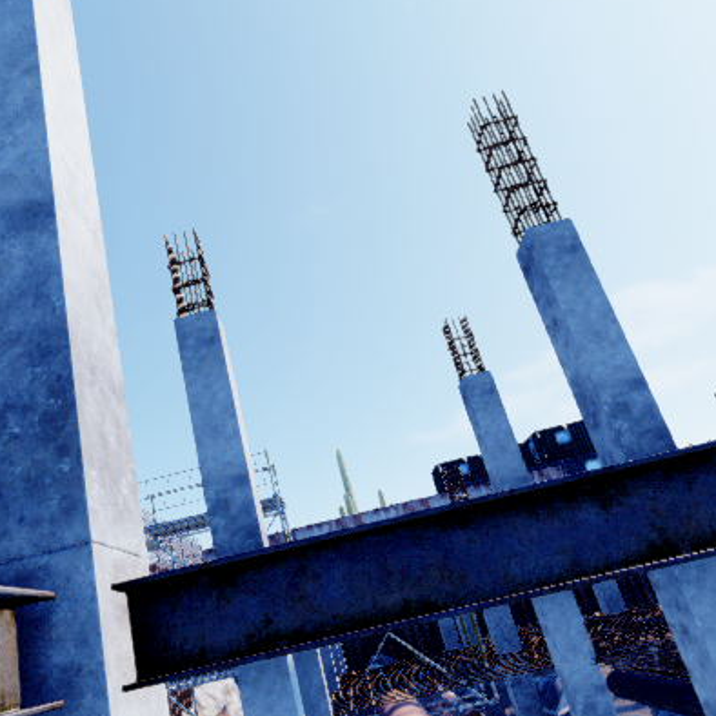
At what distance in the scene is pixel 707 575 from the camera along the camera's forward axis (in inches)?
261

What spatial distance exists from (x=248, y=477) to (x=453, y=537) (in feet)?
17.1

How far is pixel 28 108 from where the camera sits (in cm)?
280

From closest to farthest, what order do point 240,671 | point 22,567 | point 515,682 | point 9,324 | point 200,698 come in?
point 22,567 → point 9,324 → point 240,671 → point 515,682 → point 200,698

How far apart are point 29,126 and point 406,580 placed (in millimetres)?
2669

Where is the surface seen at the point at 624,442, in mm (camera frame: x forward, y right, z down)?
(7292, 3104, 1079)

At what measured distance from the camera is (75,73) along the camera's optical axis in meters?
3.62

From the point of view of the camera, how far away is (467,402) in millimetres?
13147

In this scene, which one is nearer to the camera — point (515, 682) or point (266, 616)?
point (266, 616)

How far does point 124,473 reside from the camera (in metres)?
2.47

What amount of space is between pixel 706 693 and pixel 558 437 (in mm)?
32924

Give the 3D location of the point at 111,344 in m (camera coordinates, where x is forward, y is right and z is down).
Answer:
(2.82, -1.25, -0.06)

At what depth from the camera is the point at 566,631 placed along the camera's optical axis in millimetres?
10854

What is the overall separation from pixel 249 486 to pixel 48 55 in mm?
5030

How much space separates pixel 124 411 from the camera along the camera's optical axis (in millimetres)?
2723

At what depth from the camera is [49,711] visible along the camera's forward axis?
5.47ft

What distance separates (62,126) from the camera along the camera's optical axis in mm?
3028

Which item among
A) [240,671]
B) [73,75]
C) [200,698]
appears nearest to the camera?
[73,75]

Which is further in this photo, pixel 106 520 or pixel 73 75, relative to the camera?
pixel 73 75

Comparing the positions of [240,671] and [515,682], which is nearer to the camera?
[240,671]

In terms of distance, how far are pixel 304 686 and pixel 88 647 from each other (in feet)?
33.0

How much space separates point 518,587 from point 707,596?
5.71 meters

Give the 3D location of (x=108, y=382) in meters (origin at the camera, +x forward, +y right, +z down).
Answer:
(2.60, -1.17, 0.12)
